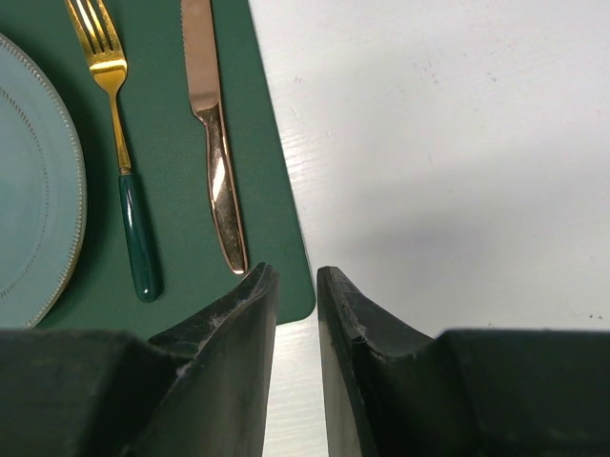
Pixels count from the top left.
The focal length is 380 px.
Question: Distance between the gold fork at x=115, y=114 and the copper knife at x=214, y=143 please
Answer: 64 mm.

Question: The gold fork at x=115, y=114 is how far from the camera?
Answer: 228 mm.

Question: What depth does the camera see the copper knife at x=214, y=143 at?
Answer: 227 mm.

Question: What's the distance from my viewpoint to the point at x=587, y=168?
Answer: 225 mm.

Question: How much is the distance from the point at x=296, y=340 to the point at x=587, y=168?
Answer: 209 mm.

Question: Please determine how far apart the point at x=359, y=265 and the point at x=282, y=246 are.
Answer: 50 mm.

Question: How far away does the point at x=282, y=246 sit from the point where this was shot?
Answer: 235 mm.

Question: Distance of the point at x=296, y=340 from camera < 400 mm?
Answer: Yes.

